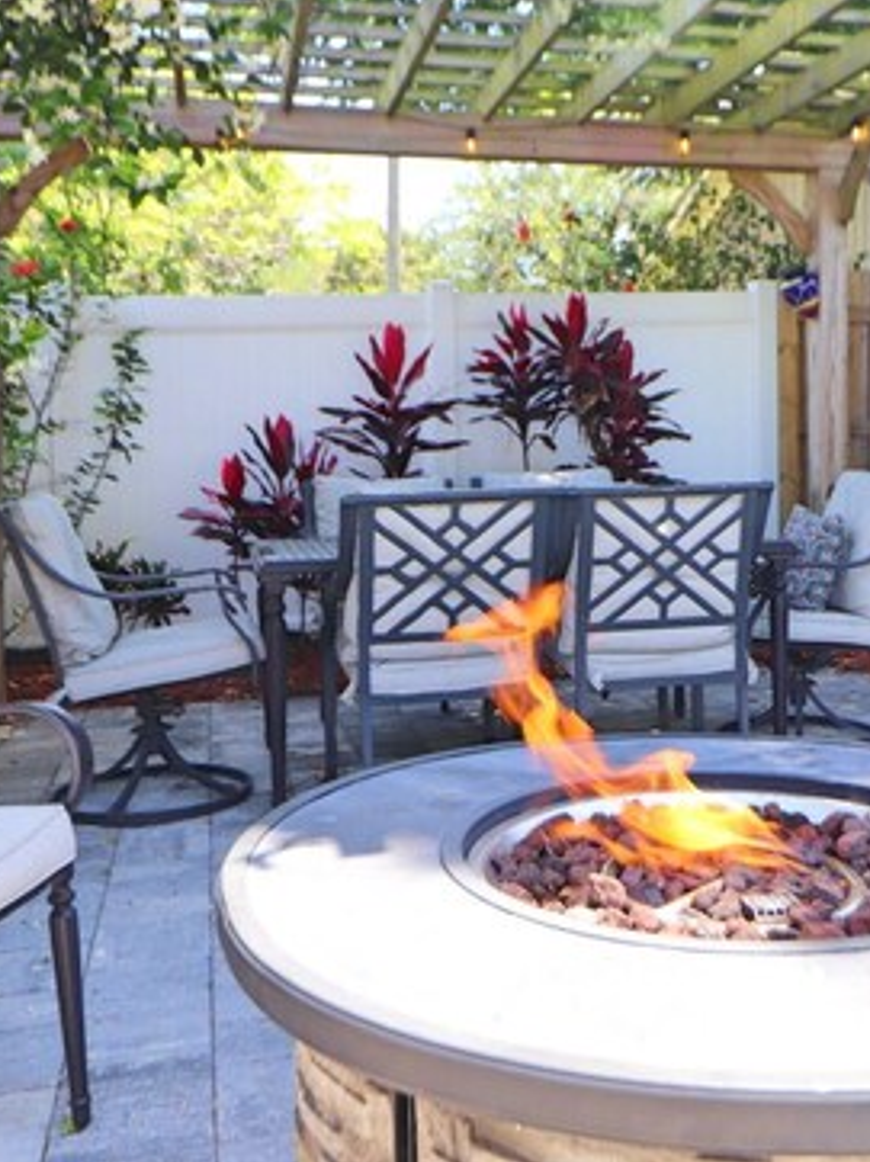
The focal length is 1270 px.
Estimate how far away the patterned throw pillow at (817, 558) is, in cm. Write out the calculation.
Opposite edges: (806, 507), (811, 610)
True size: about 35.9 cm
Apparent size = sqrt((811 - 806)^2 + (610 - 507)^2) = 103 px
Distance = focal length * true size / apparent size = 1270 * 35.9 / 103 = 442.7 cm
